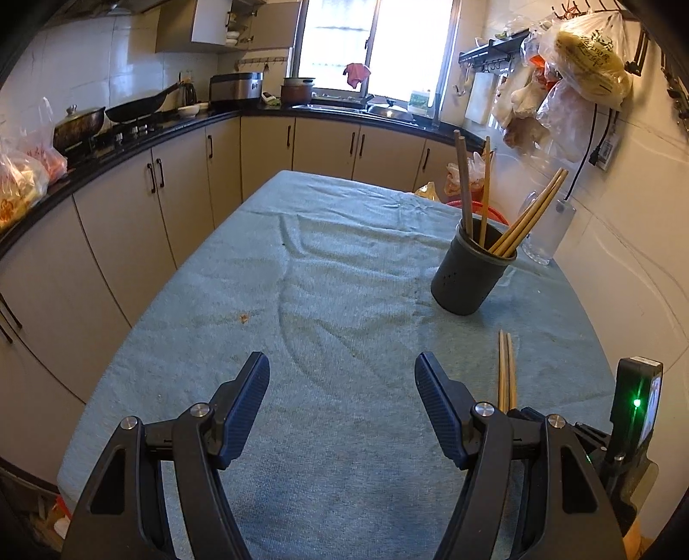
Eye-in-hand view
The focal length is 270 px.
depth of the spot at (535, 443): 2.4 inches
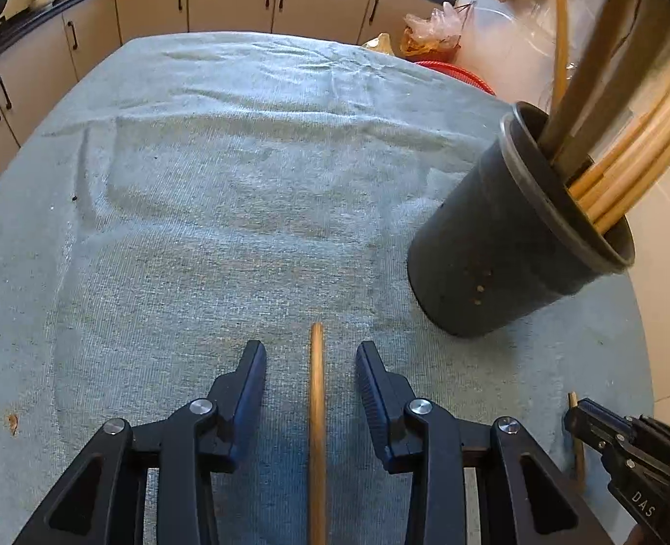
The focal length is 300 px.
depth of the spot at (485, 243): 4.5 inches
